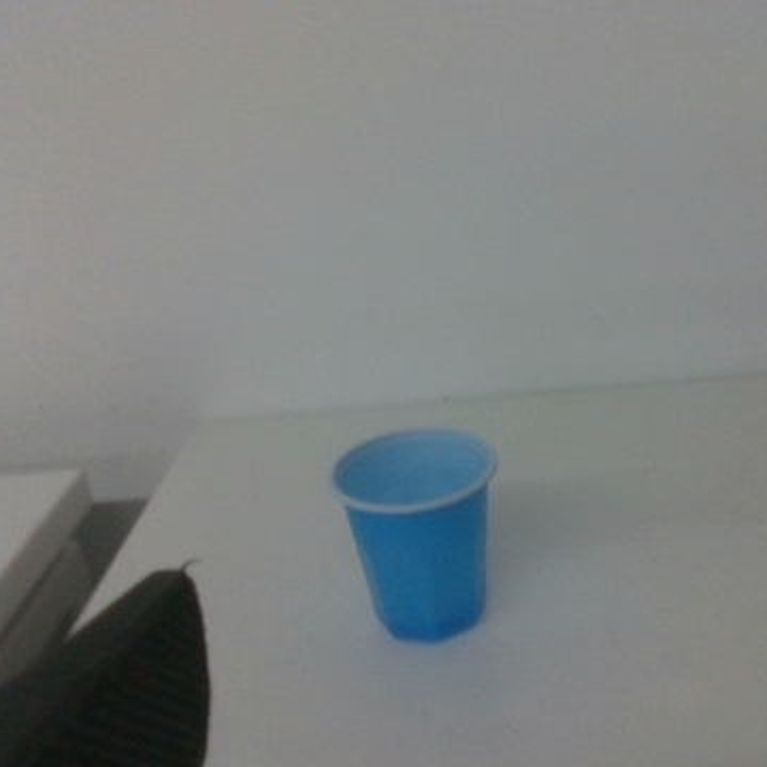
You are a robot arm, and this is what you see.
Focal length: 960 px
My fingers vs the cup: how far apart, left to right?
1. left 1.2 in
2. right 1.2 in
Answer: 1
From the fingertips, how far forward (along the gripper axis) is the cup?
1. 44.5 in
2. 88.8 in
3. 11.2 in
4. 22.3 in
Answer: 3
